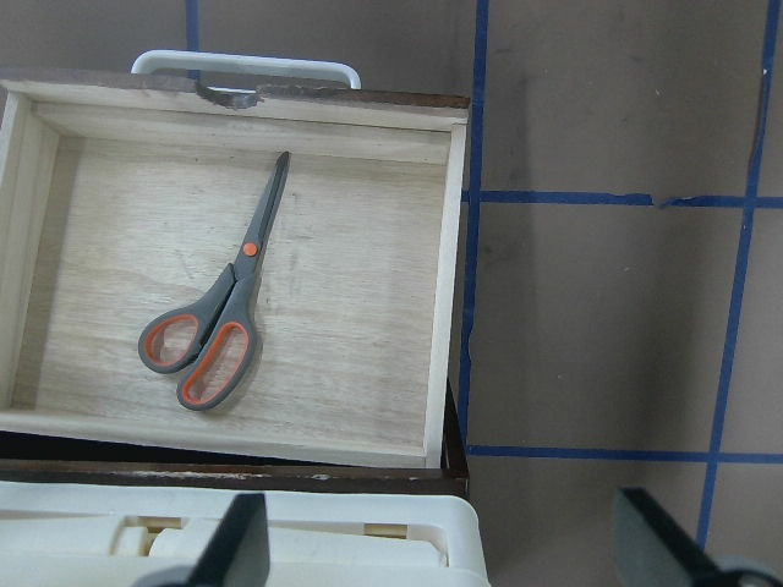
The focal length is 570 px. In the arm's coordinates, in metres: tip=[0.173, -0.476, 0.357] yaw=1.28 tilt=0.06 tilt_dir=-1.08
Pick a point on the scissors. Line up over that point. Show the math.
Scissors: at (215, 324)
Spot straight below the gripper: (425, 326)
Error right in the picture ≈ -0.153 m
Error up in the picture ≈ 0.005 m
Picture right, in the arm's axes = (cos(yaw), sin(yaw)) = (cos(1.28), sin(1.28)) = (0.287, 0.958)
Picture up, in the arm's axes = (-sin(yaw), cos(yaw)) = (-0.958, 0.287)
Move = error right * picture right + error up * picture up = -0.153 * (0.287, 0.958) + 0.005 * (-0.958, 0.287) = (-0.049, -0.145) m
Goal = tip + move = (0.173, -0.476) + (-0.049, -0.145) = (0.124, -0.621) m
Distance to move = sqrt((-0.049)^2 + (-0.145)^2) = 0.153 m
Lined up to begin with (within 0.02 m)? 0.153 >= 0.02, so no
